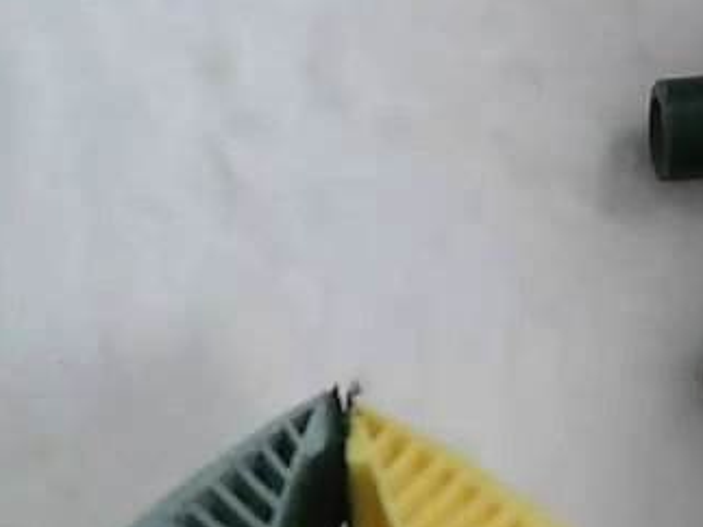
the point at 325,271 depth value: 20.1 cm
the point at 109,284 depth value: 20.9 cm
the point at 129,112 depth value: 22.0 cm
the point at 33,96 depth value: 22.6 cm
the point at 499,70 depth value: 20.6 cm
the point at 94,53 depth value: 22.7 cm
